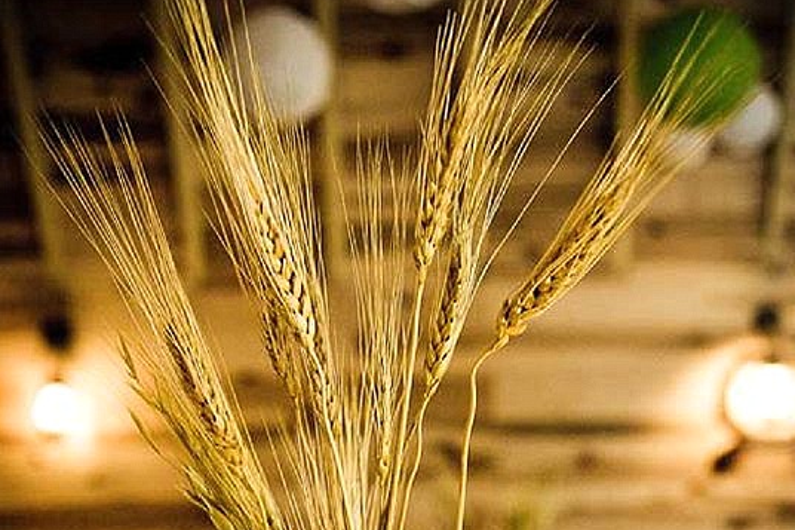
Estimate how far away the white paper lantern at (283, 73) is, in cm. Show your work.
Endpoints: (283, 8), (283, 124)
Real size ≈ 34.9 cm
Apparent size = 124 - 8 = 116 px
Focal length ≈ 1600 px
Distance from the camera = focal length × real size / apparent size = 1600 × 34.9 / 116 = 481.4 cm
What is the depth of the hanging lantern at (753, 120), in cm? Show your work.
Endpoints: (778, 97), (724, 153)
Real size ≈ 26.2 cm
Apparent size = √((778 - 724)² + (153 - 97)²) = 78 px
Distance from the camera = focal length × real size / apparent size = 1600 × 26.2 / 78 = 537.4 cm
